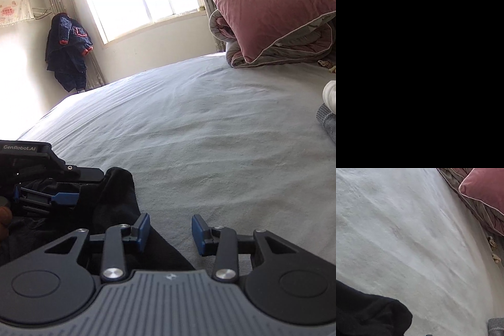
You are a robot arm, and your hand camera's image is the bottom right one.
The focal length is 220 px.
Q1. Identify the one closer to the camera: the spot at pixel (437, 298) or the pale sheet at (340, 201).
A1. the pale sheet at (340, 201)

Q2. The spot at pixel (383, 242) from the pale sheet at (340, 201), distance in meters?
A2. approx. 0.067 meters

Q3. How far into the scene is the spot at pixel (403, 302), counting from the camera in meters?
A3. approx. 0.222 meters

Q4. Based on this photo, what's the distance between the spot at pixel (383, 228) and the spot at pixel (437, 298) in meters?
A4. approx. 0.115 meters

Q5. Give the depth of the spot at pixel (483, 265) relative to the camera. (in meters)
A5. approx. 0.556 meters

Q6. How distant is the spot at pixel (403, 302) from the spot at pixel (481, 328) in meters?
A6. approx. 0.226 meters

Q7. Need depth of the spot at pixel (341, 181) from the camera. (in meters)
A7. approx. 0.228 meters

